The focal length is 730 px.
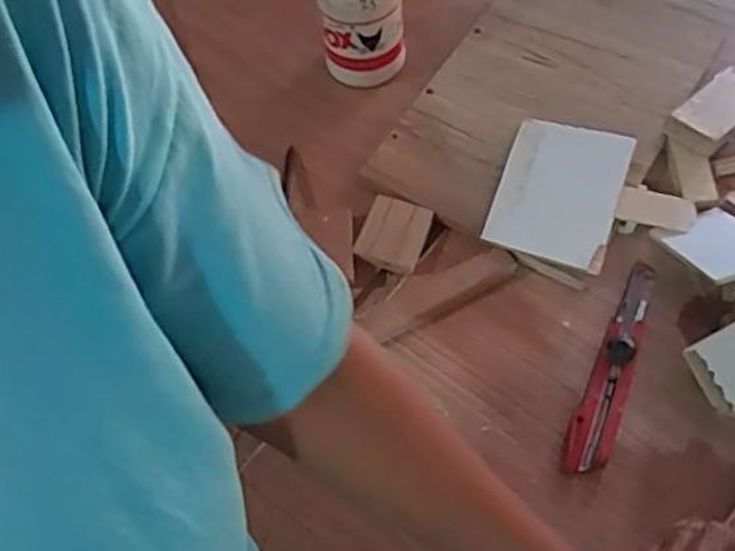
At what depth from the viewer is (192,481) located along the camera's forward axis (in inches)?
9.90

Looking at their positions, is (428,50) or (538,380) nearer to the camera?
(538,380)

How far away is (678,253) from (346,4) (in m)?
0.364

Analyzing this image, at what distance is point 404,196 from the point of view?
0.652 metres

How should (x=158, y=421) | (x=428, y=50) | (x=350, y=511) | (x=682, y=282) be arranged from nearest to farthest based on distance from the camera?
(x=158, y=421) < (x=350, y=511) < (x=682, y=282) < (x=428, y=50)

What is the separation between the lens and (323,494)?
0.542m

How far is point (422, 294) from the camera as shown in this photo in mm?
619

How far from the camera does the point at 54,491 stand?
20.9 cm

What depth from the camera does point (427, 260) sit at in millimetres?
639

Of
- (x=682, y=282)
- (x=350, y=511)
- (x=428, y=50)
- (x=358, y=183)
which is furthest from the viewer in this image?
(x=428, y=50)

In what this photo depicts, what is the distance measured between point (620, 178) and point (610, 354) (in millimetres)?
193

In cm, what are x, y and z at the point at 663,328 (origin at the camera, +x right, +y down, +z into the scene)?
(24.1, 4.3, 58.6)

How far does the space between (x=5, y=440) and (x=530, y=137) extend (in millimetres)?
558

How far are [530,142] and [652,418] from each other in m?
0.266

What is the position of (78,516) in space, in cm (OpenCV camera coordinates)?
(-8.4, 7.0, 21.7)

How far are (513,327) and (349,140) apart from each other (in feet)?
0.819

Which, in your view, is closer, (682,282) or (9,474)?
(9,474)

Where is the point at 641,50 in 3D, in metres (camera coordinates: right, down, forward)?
(0.274, -0.225, 0.720)

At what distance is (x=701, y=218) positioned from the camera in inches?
24.22

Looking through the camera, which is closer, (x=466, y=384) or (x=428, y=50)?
(x=466, y=384)

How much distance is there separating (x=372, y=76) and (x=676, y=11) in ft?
1.065

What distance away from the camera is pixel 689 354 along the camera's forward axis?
532 millimetres

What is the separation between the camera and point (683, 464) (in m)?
0.527
